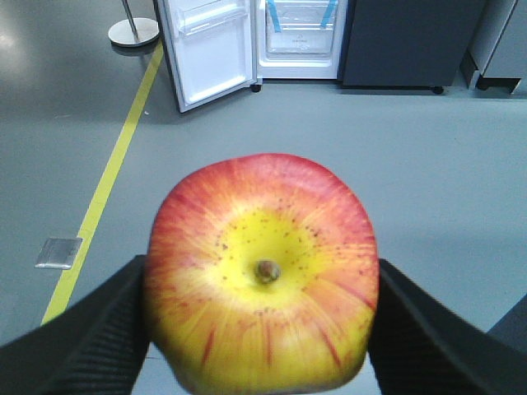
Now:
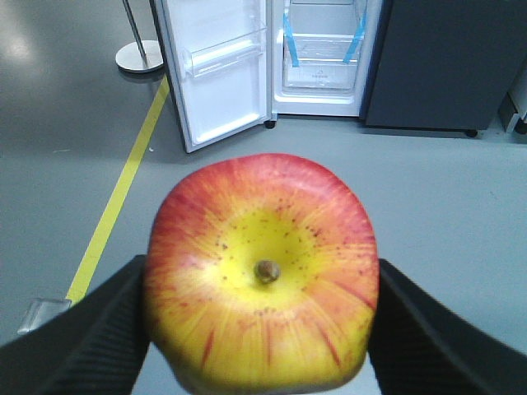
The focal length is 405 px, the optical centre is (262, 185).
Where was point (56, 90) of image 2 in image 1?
[53, 64]
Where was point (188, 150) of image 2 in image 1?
[182, 109]
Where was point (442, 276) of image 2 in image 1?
[411, 206]
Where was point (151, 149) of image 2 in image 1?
[146, 112]
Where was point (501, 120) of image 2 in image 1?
[463, 76]
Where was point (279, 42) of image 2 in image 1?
[262, 8]
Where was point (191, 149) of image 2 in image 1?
[184, 109]
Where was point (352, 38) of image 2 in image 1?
[327, 3]
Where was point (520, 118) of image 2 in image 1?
[480, 75]
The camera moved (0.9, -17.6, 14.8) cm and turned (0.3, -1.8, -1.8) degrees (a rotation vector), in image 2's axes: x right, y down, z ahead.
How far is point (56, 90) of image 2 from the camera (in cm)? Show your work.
Same point in image 1: (53, 64)
Lens distortion: small
Corrected for the turn = (53, 64) rotated by (-0.3, 1.8, 1.8) degrees = (73, 62)
Disparity in y = 62 - 90 = -28 px
Pixels from centre = 62 - 185 = -123 px
Depth = (focal length · move down - pixels from centre · move ahead) / disparity = (405 · (-17.6) - (-123) · 14.8) / (-28) = (-7128 - (-1820.4)) / (-28) = -5307.6 / (-28) = 189.6 cm
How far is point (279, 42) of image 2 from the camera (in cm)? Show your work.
Same point in image 1: (262, 8)
Lens distortion: small
Corrected for the turn = (262, 8) rotated by (-0.3, 1.8, 1.8) degrees = (280, 11)
Disparity in y = 11 - 42 = -31 px
Pixels from centre = 11 - 185 = -174 px
Depth = (focal length · move down - pixels from centre · move ahead) / disparity = (405 · (-17.6) - (-174) · 14.8) / (-31) = (-7128 - (-2575.2)) / (-31) = -4552.8 / (-31) = 146.9 cm
